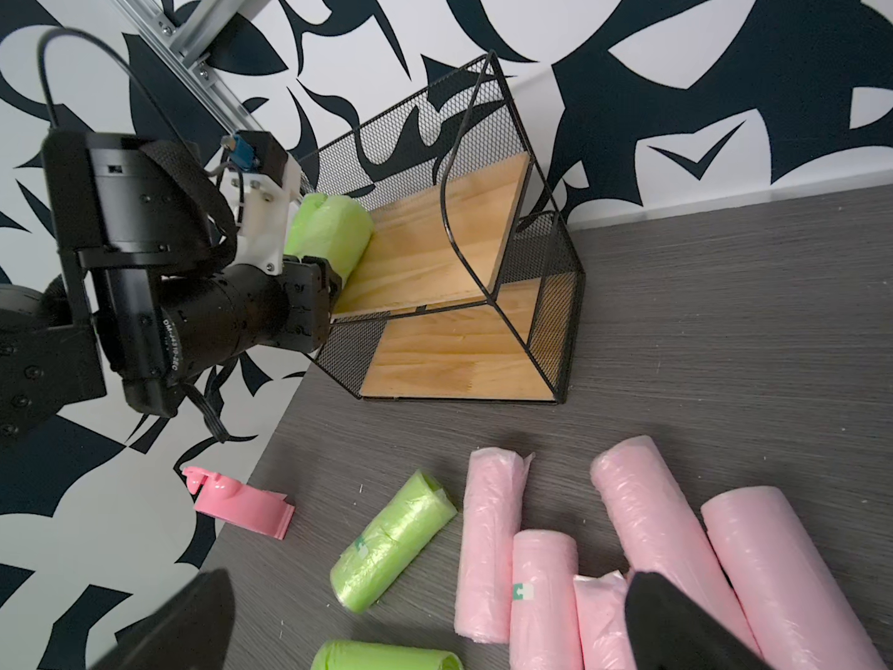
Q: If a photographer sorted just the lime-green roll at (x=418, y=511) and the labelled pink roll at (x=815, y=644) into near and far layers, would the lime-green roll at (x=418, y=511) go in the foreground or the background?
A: The background.
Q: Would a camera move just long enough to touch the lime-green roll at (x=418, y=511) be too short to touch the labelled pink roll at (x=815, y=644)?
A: No.
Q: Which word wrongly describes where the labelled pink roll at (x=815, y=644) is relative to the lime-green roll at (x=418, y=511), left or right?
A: Left.
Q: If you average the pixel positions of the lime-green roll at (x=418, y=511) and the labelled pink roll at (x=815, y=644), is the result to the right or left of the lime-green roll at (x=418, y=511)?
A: Right.
